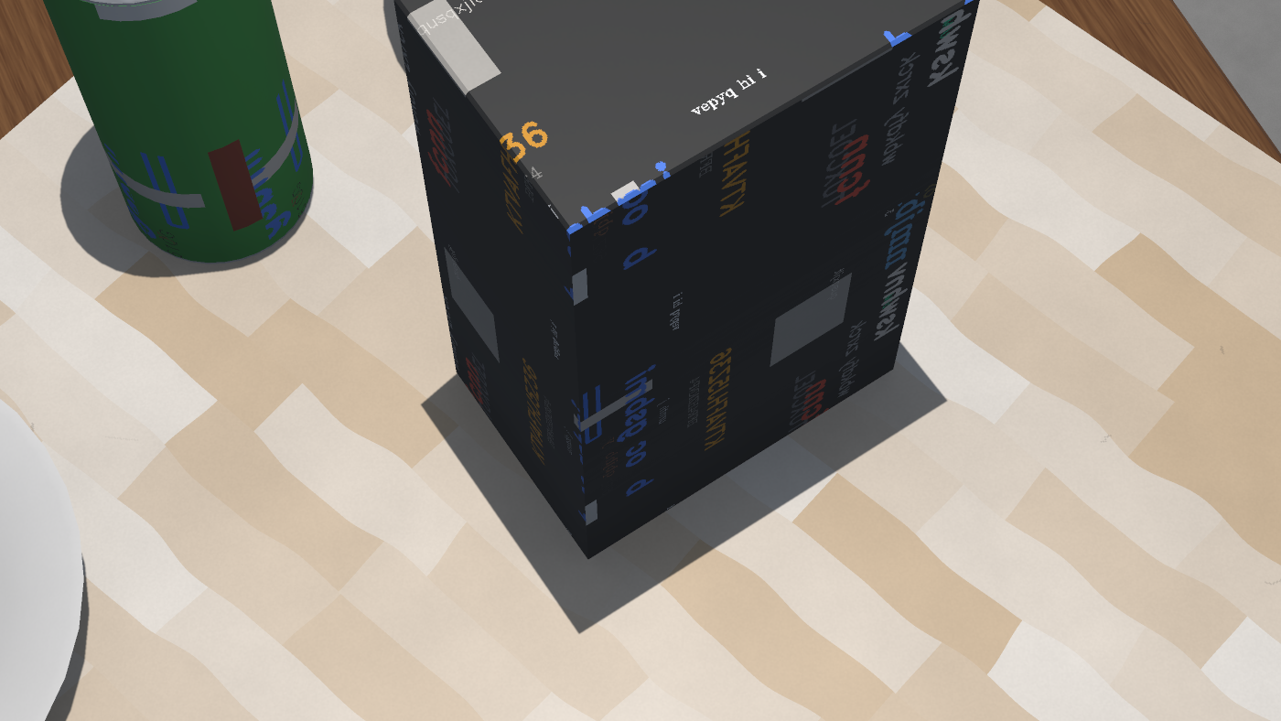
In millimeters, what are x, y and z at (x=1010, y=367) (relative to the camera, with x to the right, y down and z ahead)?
(102, 2, 623)

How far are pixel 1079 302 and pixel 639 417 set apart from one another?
15.8cm

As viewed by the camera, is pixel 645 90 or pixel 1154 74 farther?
pixel 1154 74

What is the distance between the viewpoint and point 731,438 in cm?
58.8

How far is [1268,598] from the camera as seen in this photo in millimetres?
594

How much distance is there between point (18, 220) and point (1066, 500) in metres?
0.303

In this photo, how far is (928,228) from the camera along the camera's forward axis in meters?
0.642

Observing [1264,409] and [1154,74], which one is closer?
[1264,409]

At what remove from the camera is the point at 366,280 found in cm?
63.5

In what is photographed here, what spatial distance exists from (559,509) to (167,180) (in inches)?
5.26

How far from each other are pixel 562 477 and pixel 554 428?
2.6 centimetres

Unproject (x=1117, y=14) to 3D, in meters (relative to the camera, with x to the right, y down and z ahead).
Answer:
(0.142, -0.103, 0.675)

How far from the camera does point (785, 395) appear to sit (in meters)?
0.587

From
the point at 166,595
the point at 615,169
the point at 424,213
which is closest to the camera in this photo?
the point at 615,169

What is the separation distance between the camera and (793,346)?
1.841 ft

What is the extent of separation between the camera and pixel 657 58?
45.5cm

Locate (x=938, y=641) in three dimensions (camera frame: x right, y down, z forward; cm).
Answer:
(7.7, 7.3, 58.9)

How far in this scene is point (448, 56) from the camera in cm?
45.5

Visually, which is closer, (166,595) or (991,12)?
(166,595)

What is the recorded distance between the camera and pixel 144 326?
628 millimetres

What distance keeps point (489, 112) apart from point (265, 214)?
18.5 centimetres

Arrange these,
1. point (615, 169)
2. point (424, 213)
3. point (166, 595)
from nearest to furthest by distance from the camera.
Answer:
point (615, 169)
point (166, 595)
point (424, 213)

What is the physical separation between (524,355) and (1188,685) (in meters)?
0.195
